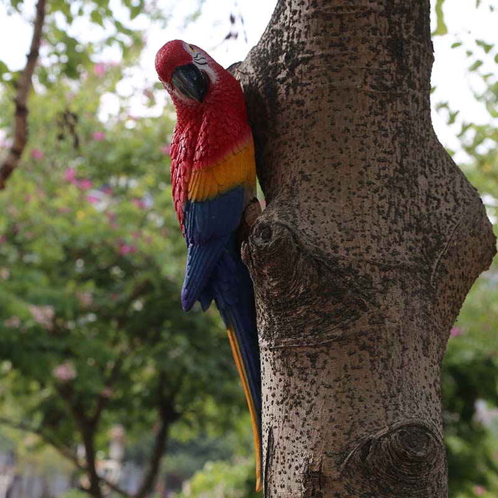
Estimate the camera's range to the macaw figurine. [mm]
803

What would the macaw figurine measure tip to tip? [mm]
370

